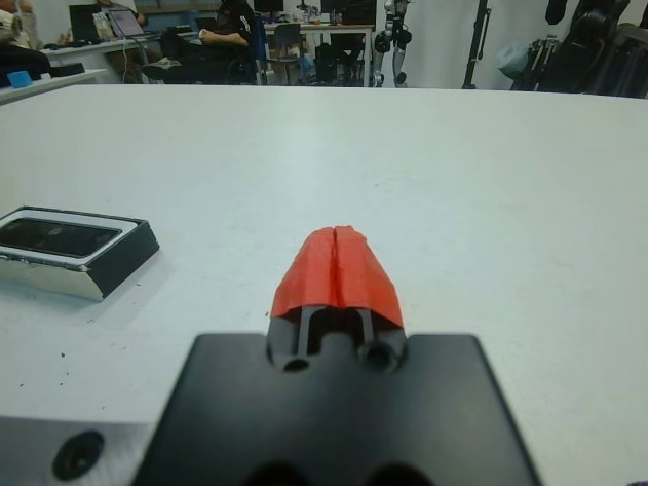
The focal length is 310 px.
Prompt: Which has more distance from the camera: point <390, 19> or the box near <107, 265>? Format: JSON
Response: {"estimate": "point <390, 19>"}

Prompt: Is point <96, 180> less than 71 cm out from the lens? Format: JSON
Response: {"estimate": true}

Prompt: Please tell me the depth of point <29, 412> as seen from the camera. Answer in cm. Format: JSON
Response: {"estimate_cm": 11}

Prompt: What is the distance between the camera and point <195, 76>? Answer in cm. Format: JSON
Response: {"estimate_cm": 202}

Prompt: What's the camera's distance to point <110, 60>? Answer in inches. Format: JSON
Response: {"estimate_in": 76}

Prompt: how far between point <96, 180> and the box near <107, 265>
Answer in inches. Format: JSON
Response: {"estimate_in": 7}

